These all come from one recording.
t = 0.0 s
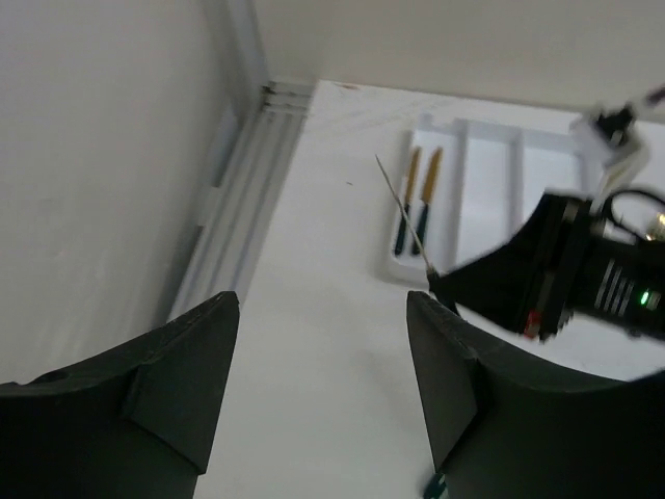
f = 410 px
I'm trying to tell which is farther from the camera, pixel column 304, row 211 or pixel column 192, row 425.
Pixel column 304, row 211 is farther.
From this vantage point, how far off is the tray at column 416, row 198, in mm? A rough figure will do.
Somewhere near 581 mm.
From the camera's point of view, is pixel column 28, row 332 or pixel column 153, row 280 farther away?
Looks like pixel column 153, row 280.
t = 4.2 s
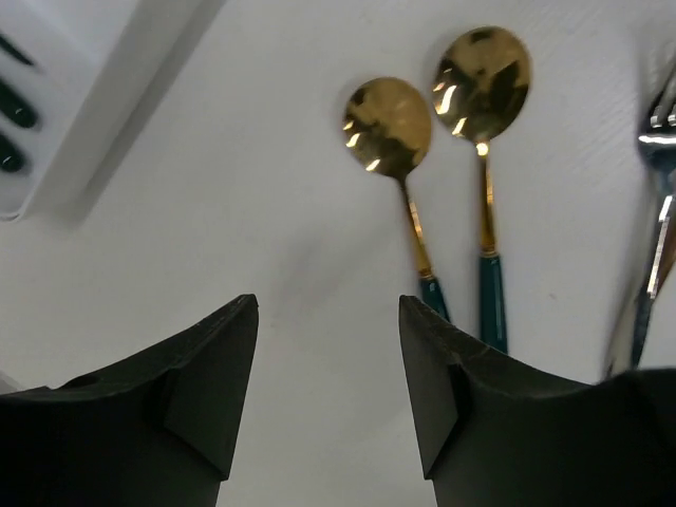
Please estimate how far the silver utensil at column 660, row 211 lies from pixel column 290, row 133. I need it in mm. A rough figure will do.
Just about 178 mm.
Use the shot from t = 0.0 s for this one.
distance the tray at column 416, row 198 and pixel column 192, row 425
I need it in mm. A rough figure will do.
That's roughly 516 mm.
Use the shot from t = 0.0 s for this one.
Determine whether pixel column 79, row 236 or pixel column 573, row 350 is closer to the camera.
It's pixel column 79, row 236.
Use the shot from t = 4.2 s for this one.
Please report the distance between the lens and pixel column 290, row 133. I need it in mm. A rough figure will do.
Somewhere near 204 mm.
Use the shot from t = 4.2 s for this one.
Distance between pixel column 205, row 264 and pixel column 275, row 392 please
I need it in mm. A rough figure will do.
100 mm or so.
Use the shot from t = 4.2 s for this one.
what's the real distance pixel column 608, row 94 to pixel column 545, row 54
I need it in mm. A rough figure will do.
roughly 33 mm
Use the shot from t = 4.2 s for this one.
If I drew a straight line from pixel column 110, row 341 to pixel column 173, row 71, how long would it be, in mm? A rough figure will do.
Approximately 187 mm.
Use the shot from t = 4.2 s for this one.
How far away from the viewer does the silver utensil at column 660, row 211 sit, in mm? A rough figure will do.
Its depth is about 190 mm.
